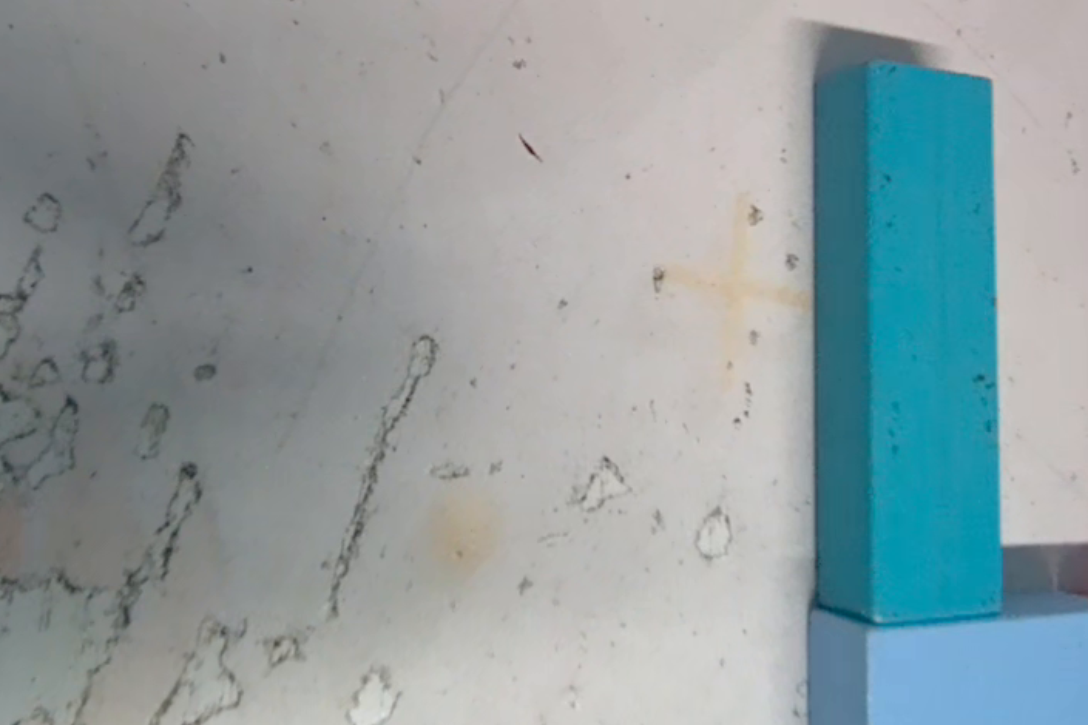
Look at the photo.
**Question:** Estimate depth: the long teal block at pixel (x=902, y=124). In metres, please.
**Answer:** 0.178 metres

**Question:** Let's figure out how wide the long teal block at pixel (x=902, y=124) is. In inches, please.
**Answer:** 1.2 inches

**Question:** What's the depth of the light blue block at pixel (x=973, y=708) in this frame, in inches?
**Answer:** 6.8 inches

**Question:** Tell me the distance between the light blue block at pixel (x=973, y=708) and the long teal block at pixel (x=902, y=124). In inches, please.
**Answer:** 3.6 inches

